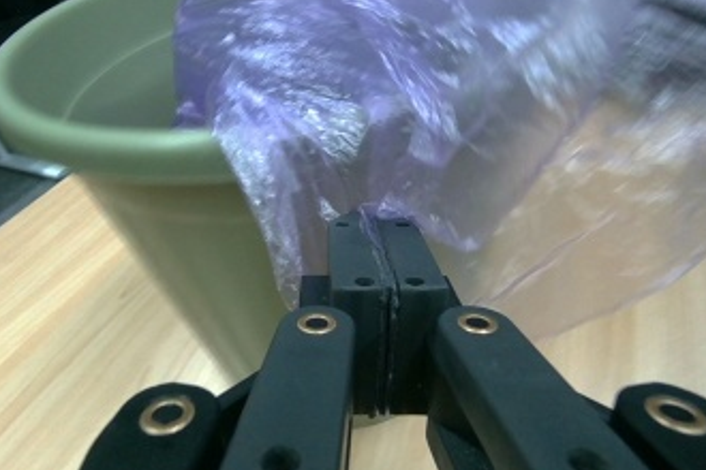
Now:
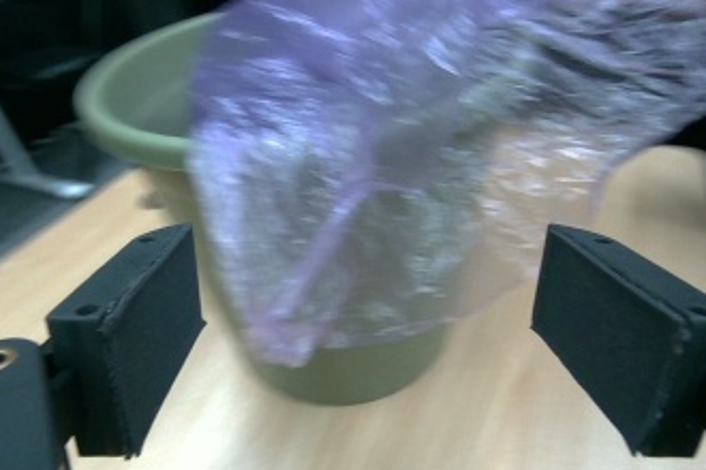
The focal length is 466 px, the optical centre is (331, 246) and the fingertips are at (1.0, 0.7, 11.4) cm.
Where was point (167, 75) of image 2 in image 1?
[108, 46]
